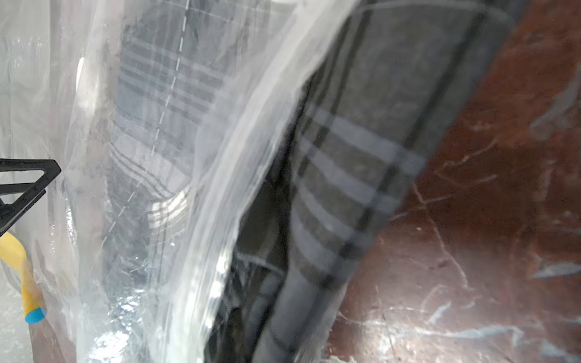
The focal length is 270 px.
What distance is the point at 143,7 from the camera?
0.164 metres

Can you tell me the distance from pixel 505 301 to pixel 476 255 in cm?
1.7

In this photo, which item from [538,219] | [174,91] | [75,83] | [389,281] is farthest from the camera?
[75,83]

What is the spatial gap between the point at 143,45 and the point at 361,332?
8.13 inches

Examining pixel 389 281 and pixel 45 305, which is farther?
pixel 45 305

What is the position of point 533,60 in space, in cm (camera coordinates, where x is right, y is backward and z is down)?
(7.8, -9.9, -3.7)

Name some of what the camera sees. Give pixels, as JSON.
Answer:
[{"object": "plaid shirt", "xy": [375, 131]}]

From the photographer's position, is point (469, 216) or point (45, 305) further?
point (45, 305)

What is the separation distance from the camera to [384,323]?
0.445ft

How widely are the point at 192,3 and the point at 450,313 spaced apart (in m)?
0.179

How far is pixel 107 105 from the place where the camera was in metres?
0.217

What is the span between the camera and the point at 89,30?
22.6cm

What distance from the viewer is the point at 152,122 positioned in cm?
17.1

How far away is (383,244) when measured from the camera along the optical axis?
0.130 metres

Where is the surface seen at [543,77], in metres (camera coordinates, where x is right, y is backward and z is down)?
(0.080, -0.098, -0.032)

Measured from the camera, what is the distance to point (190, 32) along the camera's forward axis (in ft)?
0.454

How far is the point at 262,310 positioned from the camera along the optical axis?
0.295ft

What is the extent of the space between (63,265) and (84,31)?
27.5 centimetres
